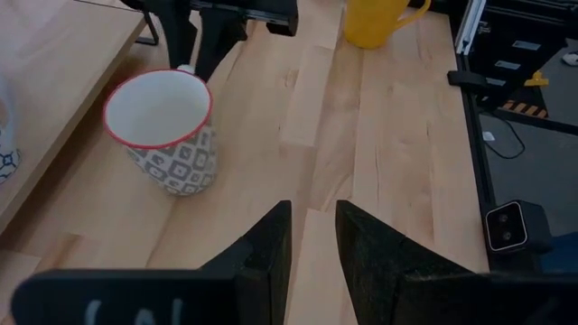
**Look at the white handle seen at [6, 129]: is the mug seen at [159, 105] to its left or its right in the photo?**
right

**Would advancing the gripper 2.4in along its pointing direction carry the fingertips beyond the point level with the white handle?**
no

